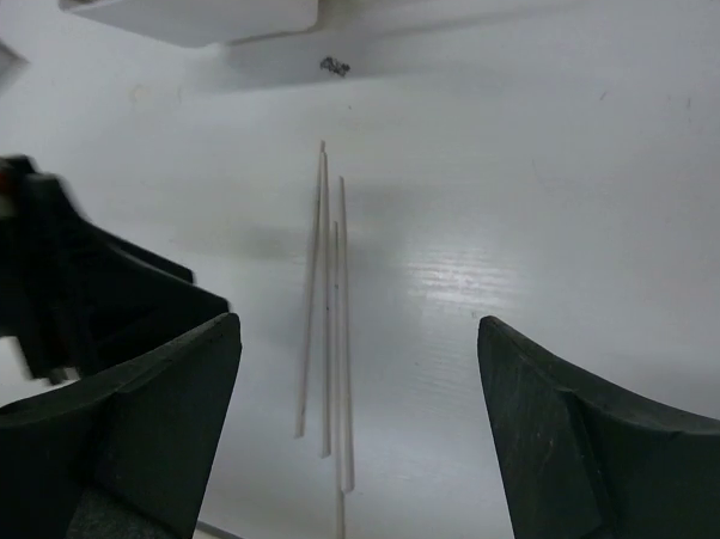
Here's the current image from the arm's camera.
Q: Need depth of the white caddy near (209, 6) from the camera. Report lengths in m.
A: Approximately 0.308 metres.
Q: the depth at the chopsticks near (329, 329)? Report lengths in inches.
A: Approximately 14.1 inches.
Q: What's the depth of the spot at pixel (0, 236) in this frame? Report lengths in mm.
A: Approximately 189 millimetres.
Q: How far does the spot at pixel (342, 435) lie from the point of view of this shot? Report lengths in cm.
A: Approximately 34.3 centimetres.
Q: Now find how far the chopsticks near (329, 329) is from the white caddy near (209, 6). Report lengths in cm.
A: Approximately 23.6 centimetres.
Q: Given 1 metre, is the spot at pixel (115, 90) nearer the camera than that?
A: Yes.
